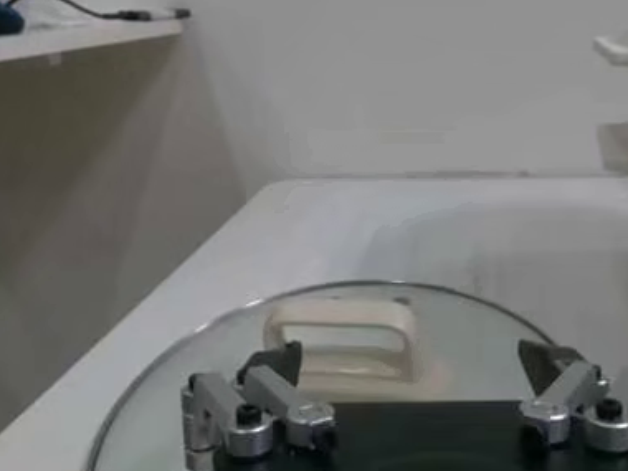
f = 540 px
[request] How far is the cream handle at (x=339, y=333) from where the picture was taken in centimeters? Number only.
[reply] 30.9
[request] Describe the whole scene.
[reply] A round glass lid with a cream handle lies on a white surface next to a pale wall. A gripper with metal linkages and dark fingertips is in the foreground. At the upper left is a white shelf with a dark cable on it.
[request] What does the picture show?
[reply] A gripper is positioned over a round glass lid with a cream handle on a white surface.
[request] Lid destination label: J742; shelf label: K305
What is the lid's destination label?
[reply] The lid's destination label is J742.
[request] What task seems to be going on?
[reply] The gripper seems to be reaching for the lid's handle, perhaps to pick it up.
